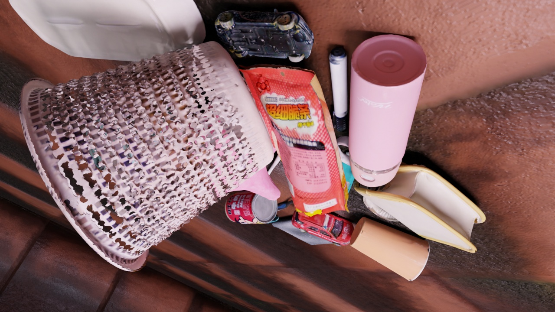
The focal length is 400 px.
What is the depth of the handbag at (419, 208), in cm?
58.2
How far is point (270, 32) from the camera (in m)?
0.380
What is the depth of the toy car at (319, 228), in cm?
75.7
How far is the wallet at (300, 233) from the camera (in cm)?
88.9
